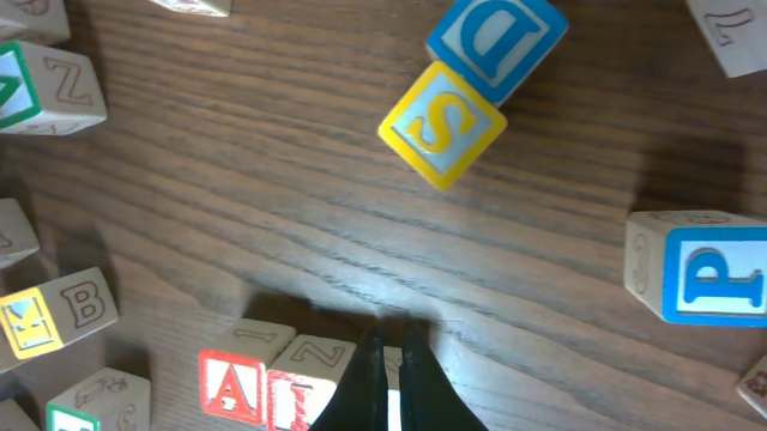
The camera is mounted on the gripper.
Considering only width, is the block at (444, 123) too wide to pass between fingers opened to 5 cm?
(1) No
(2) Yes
(1) No
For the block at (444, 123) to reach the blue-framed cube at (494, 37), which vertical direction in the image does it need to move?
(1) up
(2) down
(1) up
